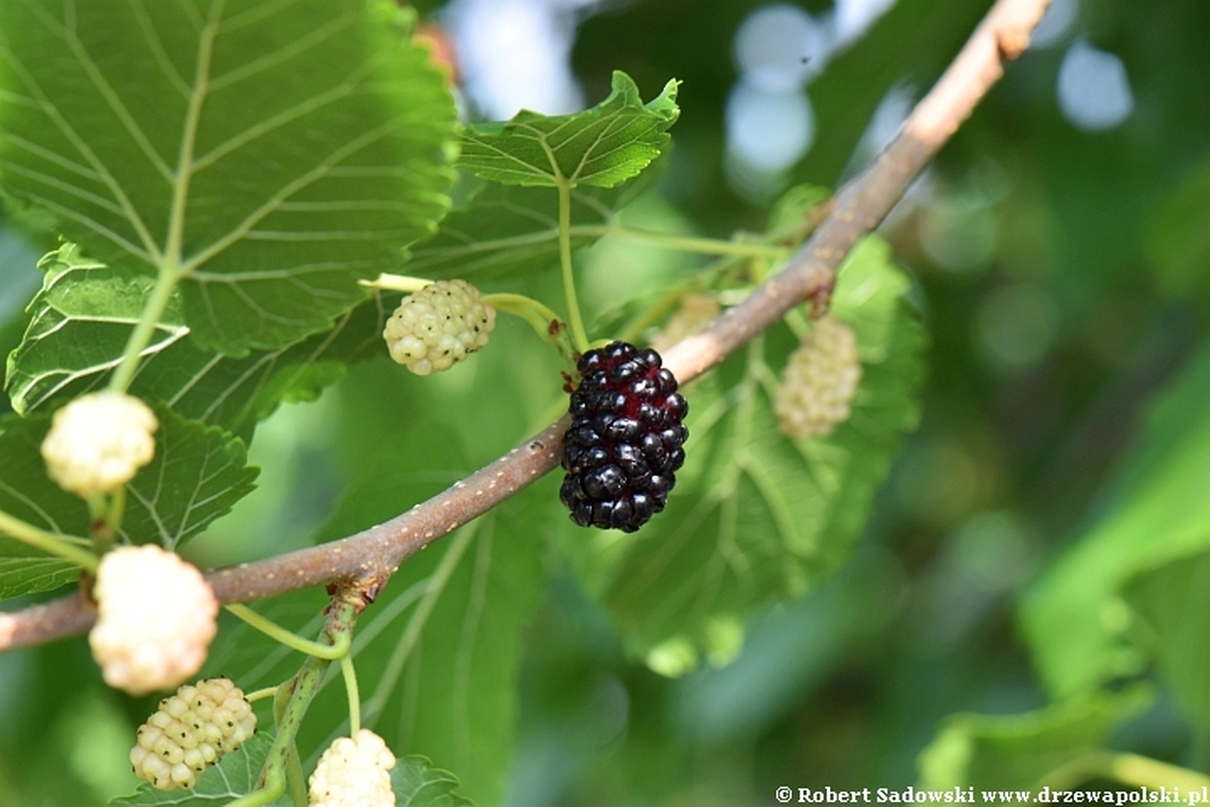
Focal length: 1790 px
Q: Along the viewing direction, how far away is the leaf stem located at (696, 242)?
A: 9.6 inches
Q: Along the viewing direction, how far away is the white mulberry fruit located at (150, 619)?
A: 6.3 inches
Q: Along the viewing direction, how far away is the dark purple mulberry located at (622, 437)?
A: 7.8 inches
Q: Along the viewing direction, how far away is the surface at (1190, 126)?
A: 14.4 inches
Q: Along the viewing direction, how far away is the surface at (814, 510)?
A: 11.1 inches
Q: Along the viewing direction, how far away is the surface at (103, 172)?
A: 7.0 inches
